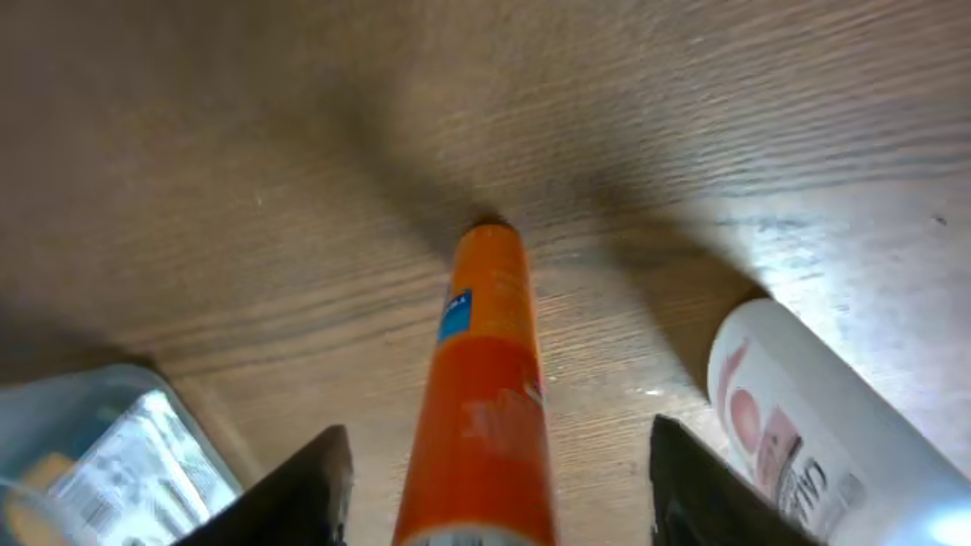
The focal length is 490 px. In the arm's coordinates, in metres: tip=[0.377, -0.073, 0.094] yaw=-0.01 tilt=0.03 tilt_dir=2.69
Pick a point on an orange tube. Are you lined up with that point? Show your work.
Orange tube: at (480, 361)
Going straight down, the gripper lands at: (490, 258)
Gap right in the picture ~ -0.001 m
Gap up in the picture ~ 0.009 m (measured parallel to the ground, though from here the point appears below the landing spot)
Picture right, in the arm's axes = (cos(yaw), sin(yaw)) = (cos(-0.01), sin(-0.01)) = (1.000, -0.010)
Picture up, in the arm's axes = (-sin(yaw), cos(yaw)) = (0.010, 1.000)
Move = gap right * picture right + gap up * picture up = -0.001 * (1.000, -0.010) + 0.009 * (0.010, 1.000) = (-0.001, 0.009) m
New position = tip + move = (0.377, -0.073) + (-0.001, 0.009) = (0.376, -0.064) m
Length of the move = sqrt((-0.001)**2 + 0.009**2) = 0.009 m
Lined up (within 0.02 m)? 0.009 < 0.02, so yes
